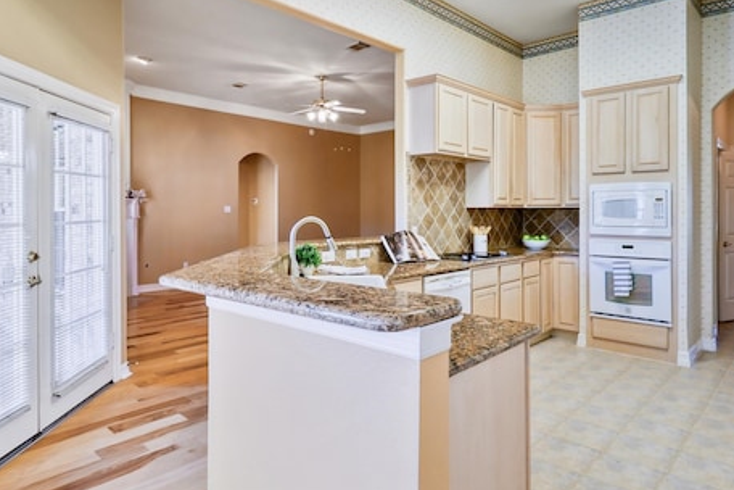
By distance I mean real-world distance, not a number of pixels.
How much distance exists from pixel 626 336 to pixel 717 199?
1.88m

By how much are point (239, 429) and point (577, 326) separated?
12.8 ft

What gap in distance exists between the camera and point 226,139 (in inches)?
317

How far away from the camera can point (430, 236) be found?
436 centimetres

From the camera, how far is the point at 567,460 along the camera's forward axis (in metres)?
2.52

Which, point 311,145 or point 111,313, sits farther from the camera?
point 311,145

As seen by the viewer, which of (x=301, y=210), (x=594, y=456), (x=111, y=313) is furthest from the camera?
(x=301, y=210)

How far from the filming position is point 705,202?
173 inches

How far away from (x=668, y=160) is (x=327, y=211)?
6677 mm

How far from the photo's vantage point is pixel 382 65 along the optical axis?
593 centimetres

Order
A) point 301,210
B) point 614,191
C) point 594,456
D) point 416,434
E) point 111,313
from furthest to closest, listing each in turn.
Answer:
point 301,210, point 614,191, point 111,313, point 594,456, point 416,434

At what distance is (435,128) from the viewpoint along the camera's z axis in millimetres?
3905

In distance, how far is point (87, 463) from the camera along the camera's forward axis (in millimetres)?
2526

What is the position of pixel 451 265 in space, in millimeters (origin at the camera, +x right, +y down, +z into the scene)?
(651, 150, 3765)

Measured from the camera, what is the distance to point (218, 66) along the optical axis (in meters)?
6.01

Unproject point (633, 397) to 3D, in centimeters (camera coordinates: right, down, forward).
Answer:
(181, 103, 334)

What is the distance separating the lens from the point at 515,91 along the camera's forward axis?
17.7ft

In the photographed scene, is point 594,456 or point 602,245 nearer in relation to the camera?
point 594,456

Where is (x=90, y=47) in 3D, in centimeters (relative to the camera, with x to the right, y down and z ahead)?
(-181, -130, 318)

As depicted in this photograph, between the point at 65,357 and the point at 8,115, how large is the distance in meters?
1.43

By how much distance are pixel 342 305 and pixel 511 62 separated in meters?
5.03

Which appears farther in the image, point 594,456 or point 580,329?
point 580,329

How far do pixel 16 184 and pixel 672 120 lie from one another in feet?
15.1
